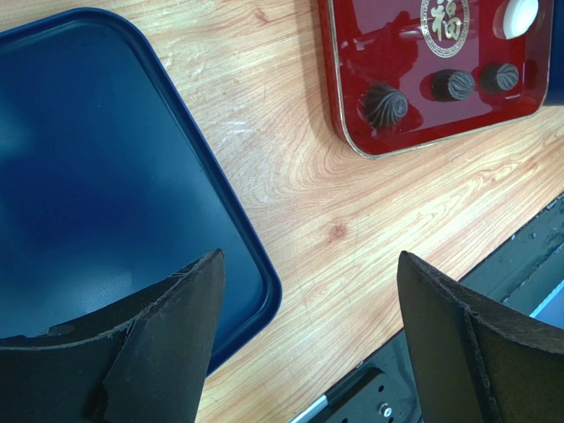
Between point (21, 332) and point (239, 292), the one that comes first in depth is point (21, 332).
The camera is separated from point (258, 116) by twenty-two centimetres.
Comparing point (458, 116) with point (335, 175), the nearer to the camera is point (335, 175).
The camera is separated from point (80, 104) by eighteen centimetres.
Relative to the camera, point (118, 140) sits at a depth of nineteen centimetres.
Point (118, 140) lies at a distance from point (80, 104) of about two centimetres.
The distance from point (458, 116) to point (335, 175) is thirteen centimetres.
